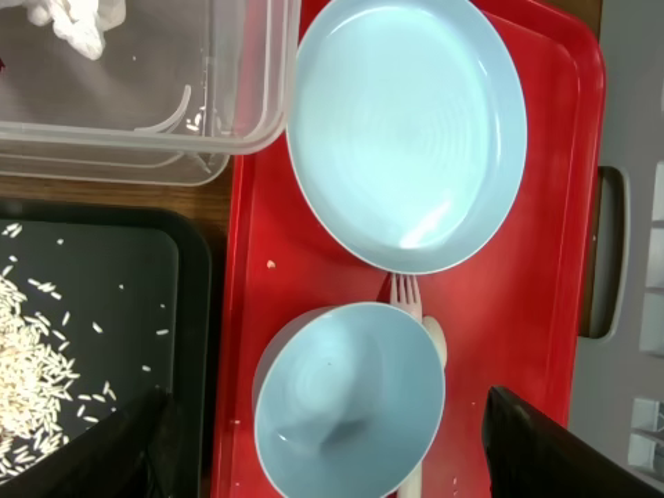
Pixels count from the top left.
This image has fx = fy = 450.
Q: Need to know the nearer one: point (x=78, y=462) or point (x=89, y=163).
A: point (x=78, y=462)
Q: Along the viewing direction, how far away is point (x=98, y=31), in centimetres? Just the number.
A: 18.3
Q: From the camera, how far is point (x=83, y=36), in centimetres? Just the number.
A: 18.3
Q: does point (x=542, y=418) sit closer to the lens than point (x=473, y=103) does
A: yes
